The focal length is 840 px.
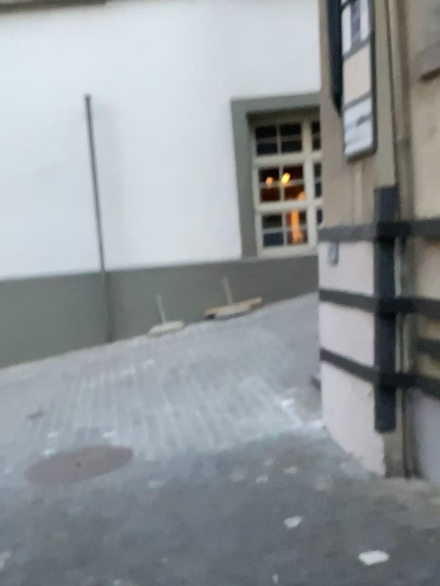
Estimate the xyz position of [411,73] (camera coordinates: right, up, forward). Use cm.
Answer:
(84, 96, 385)

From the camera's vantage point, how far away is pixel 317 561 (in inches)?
125

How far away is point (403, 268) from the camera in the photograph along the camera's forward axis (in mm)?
4174

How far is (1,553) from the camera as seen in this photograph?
12.1 feet

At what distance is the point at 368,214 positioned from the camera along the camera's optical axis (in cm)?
426

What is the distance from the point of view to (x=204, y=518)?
3.78 meters

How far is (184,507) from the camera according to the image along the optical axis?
3963 millimetres

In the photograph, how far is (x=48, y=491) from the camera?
14.7 feet

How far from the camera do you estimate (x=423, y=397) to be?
4.00 m

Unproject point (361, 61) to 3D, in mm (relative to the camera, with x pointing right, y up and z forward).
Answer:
(650, 1070, 4044)

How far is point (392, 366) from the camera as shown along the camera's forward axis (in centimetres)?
426

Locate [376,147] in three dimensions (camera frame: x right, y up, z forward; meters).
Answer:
(0.75, 0.69, 4.16)
